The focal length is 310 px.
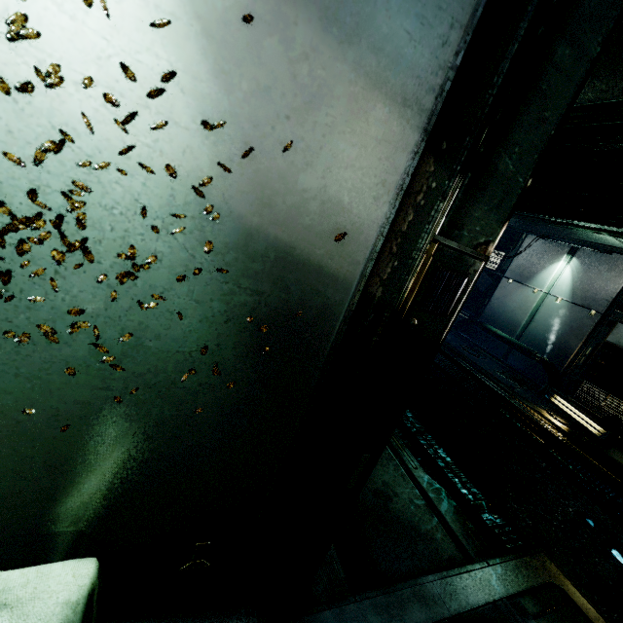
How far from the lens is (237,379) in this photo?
3.40ft

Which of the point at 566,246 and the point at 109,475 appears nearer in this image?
the point at 109,475

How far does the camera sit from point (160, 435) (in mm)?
1030

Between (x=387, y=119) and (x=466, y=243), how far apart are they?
1.73 feet

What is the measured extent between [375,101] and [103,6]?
1.95 ft

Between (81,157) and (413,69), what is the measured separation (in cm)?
83

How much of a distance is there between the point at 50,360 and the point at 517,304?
13189 millimetres

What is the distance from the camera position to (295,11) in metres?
0.68

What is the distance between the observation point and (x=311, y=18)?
697 millimetres

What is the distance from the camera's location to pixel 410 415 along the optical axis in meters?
5.32

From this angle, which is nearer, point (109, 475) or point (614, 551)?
point (109, 475)

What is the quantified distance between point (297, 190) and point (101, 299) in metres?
0.58

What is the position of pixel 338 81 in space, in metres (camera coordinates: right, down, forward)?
(0.07, -0.57, 0.77)

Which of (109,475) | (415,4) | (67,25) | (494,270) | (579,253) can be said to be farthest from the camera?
(494,270)

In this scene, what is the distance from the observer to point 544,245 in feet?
35.3

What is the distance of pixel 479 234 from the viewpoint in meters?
1.12

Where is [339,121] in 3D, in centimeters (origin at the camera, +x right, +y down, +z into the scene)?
(7, -49, 81)

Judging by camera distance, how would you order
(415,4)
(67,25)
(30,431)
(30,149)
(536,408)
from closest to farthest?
1. (67,25)
2. (30,149)
3. (415,4)
4. (30,431)
5. (536,408)

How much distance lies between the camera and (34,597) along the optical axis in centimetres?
68

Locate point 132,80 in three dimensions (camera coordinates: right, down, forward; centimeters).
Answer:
(-32, -42, 56)

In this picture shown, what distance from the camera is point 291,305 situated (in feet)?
3.24

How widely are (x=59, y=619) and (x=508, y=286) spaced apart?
1360cm

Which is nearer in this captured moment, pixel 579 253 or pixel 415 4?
pixel 415 4
